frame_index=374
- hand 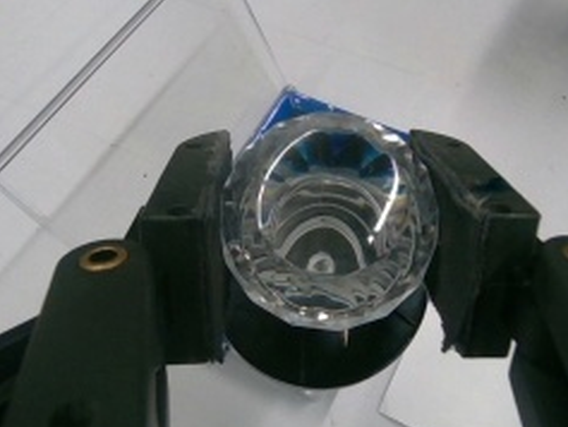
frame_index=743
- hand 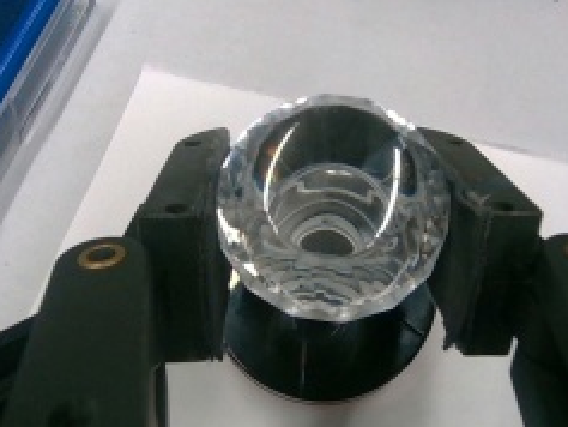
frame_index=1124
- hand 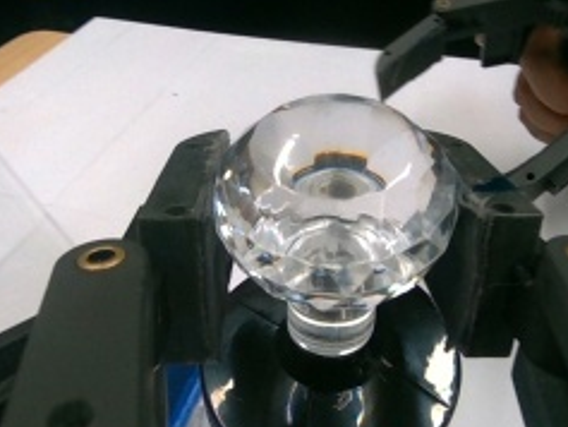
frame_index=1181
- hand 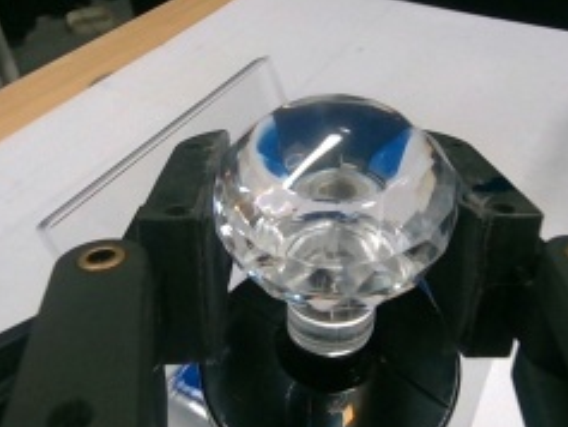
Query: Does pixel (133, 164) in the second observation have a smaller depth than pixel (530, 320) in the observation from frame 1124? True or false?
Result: False
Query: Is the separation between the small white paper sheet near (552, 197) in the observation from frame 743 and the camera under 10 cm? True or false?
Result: False
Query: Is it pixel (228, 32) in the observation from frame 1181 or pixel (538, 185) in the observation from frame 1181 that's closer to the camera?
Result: pixel (538, 185) in the observation from frame 1181
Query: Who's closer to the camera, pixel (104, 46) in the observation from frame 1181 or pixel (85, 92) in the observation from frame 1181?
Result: pixel (85, 92) in the observation from frame 1181
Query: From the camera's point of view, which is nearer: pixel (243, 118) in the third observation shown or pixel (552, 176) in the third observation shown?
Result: pixel (552, 176) in the third observation shown
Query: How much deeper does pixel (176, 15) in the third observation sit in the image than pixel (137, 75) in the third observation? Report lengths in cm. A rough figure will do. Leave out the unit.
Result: 55
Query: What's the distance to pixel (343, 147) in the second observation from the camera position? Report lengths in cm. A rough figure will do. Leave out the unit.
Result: 10
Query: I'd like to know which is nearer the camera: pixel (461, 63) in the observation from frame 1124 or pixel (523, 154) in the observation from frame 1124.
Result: pixel (523, 154) in the observation from frame 1124
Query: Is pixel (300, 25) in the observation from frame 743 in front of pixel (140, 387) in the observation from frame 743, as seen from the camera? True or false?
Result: False
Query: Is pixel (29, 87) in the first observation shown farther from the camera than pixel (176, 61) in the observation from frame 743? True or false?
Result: True
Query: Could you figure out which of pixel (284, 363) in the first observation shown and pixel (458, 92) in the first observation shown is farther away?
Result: pixel (458, 92) in the first observation shown
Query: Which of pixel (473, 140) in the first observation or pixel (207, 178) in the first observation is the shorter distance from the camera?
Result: pixel (207, 178) in the first observation
